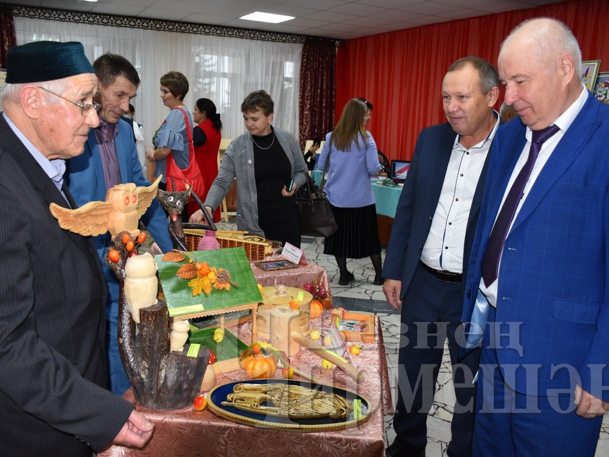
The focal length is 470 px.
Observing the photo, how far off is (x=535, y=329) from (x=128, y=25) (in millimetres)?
8313

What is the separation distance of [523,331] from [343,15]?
6.93 metres

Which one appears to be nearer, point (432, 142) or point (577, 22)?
point (432, 142)

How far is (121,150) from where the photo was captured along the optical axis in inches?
83.7

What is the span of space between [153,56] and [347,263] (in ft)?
17.2

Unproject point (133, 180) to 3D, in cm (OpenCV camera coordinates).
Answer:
(-82, -23, 226)

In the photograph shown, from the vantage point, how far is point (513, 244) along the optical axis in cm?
143

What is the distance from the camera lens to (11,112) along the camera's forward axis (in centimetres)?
107

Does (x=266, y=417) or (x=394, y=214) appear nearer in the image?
(x=266, y=417)

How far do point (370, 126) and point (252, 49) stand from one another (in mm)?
2699

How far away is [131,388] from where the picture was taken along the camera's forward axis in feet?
4.59

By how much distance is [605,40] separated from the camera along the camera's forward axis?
575 cm

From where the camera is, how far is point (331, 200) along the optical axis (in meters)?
4.53

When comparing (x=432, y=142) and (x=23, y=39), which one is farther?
(x=23, y=39)

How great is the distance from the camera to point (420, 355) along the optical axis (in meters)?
2.11

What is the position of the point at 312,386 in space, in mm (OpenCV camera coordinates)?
(24, 480, 1433)

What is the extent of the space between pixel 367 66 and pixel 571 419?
8.71 metres

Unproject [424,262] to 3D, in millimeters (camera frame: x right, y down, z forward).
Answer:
(520, 149, 2048)

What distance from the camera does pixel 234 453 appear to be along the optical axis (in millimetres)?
1293

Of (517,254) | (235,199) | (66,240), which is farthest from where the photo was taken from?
(235,199)

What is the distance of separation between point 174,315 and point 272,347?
383mm

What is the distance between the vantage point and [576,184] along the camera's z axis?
1.32m

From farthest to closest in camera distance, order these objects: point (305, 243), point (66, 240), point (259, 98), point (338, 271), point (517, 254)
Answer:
point (305, 243), point (338, 271), point (259, 98), point (517, 254), point (66, 240)
